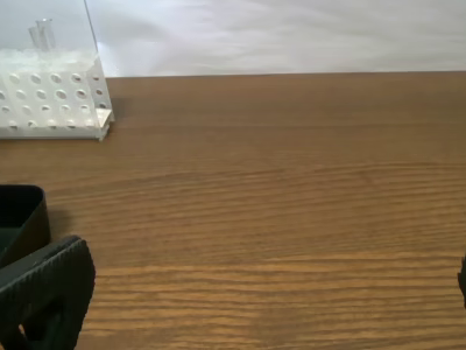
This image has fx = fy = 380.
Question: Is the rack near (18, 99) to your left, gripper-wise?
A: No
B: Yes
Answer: B

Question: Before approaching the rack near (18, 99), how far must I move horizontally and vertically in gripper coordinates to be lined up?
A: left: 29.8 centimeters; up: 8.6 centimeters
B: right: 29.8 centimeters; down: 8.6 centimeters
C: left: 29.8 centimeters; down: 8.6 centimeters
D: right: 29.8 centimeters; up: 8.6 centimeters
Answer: C

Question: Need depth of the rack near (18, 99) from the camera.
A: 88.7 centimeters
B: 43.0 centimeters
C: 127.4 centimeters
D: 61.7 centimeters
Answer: B

